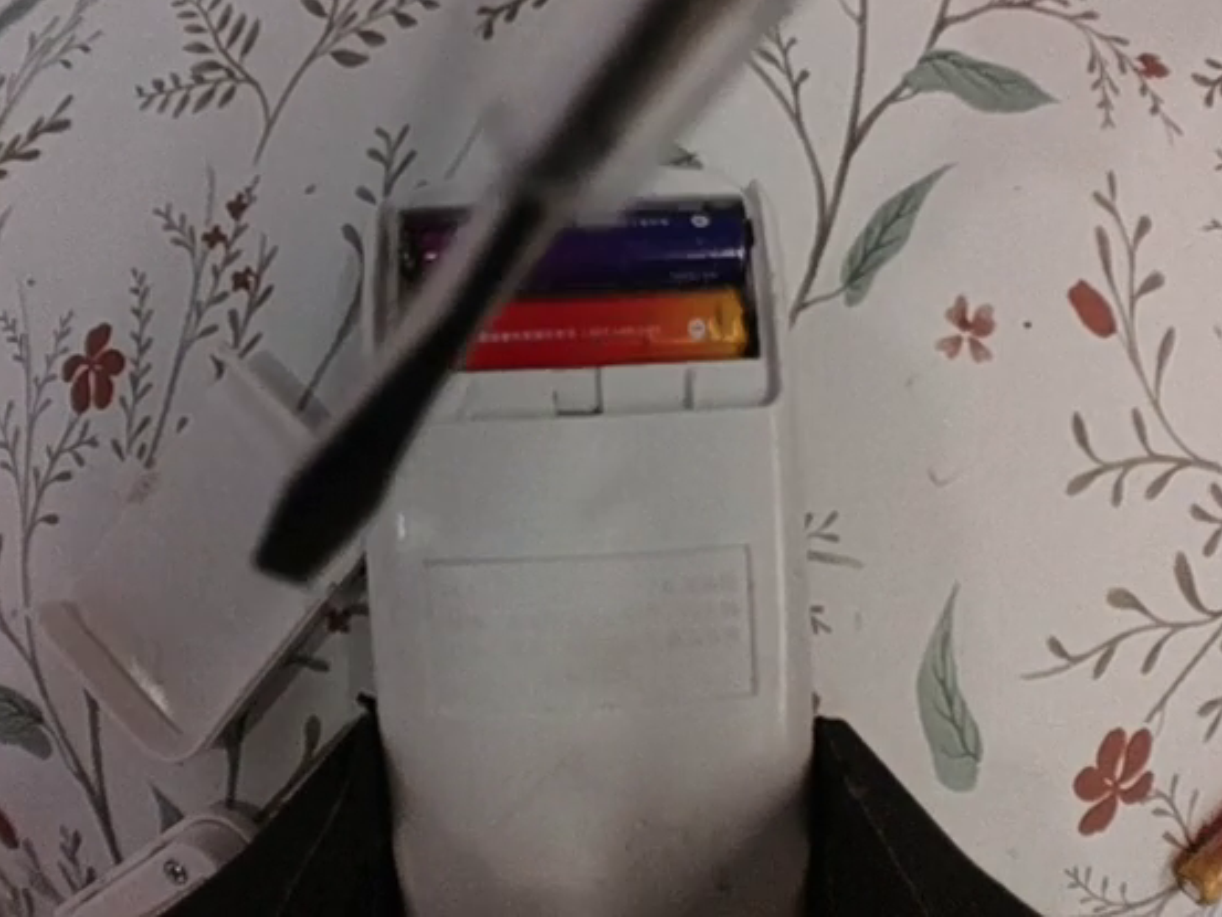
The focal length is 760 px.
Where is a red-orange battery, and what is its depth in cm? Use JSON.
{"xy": [664, 325], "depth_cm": 9.3}
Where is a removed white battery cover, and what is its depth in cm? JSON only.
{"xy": [173, 630], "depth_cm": 9.7}
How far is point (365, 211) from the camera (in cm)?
11.1
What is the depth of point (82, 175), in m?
0.114
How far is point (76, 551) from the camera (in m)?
0.102
